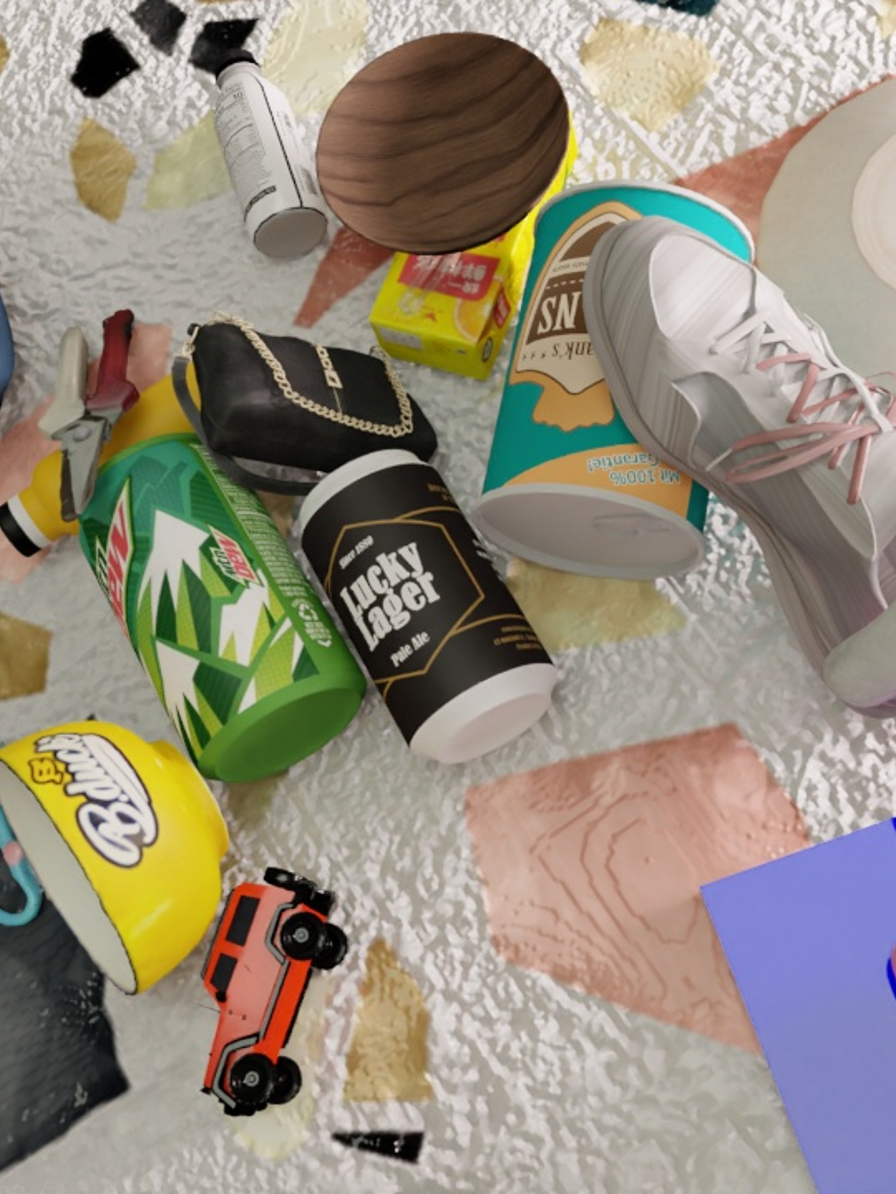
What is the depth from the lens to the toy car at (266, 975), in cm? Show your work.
Edges: (307, 879), (226, 1114)
True size parallel to the image plane: about 10.4 cm
Apparent size = sqrt((307 - 226)^2 + (1114 - 879)^2) = 249 px
Focal length: about 1520 px
Depth = focal length * true size / apparent size = 1520 * 10.4 / 249 = 63.5 cm
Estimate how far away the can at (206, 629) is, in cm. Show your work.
Edges: (122, 450), (301, 760)
True size parallel to the image plane: about 16.0 cm
Apparent size = sqrt((301 - 122)^2 + (760 - 450)^2) = 358 px
Depth = focal length * true size / apparent size = 1520 * 16.0 / 358 = 67.9 cm
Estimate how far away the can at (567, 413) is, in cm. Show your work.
Edges: (650, 184), (582, 575)
True size parallel to the image plane: about 17.4 cm
Apparent size = sqrt((650 - 582)^2 + (575 - 184)^2) = 397 px
Depth = focal length * true size / apparent size = 1520 * 17.4 / 397 = 66.6 cm
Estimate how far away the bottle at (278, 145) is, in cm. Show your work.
Edges: (229, 57), (300, 258)
True size parallel to the image plane: about 11.0 cm
Apparent size = sqrt((300 - 229)^2 + (258 - 57)^2) = 213 px
Depth = focal length * true size / apparent size = 1520 * 11.0 / 213 = 78.5 cm
